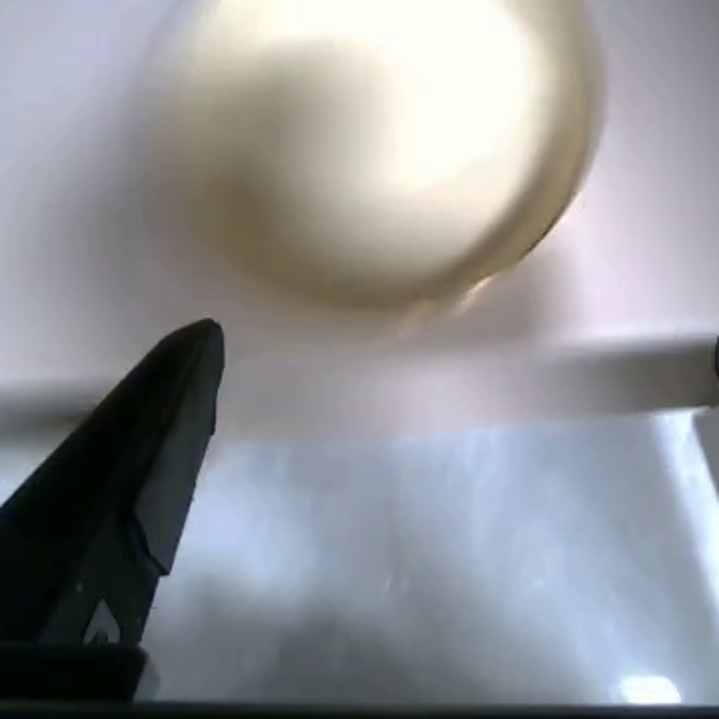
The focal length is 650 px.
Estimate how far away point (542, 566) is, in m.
0.61
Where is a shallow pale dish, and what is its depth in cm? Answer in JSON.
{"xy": [382, 128], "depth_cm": 27.0}
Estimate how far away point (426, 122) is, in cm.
26.9
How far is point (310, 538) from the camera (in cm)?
63.6
